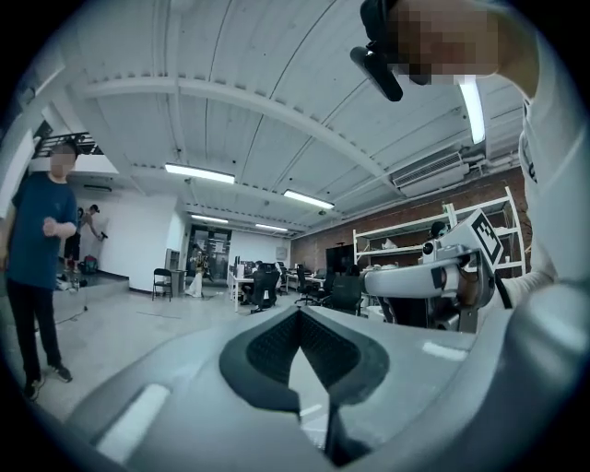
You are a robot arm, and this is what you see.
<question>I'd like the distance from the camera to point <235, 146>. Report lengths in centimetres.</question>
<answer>Around 195.3 centimetres.</answer>
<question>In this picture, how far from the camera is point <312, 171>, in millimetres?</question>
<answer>Around 2654 millimetres.</answer>
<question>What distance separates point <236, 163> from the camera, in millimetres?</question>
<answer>Around 2378 millimetres.</answer>
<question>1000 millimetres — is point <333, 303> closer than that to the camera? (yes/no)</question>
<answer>No.</answer>
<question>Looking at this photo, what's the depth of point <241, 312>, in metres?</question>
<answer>Around 2.843 metres.</answer>
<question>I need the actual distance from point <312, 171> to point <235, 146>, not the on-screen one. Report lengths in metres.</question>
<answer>Around 1.504 metres.</answer>
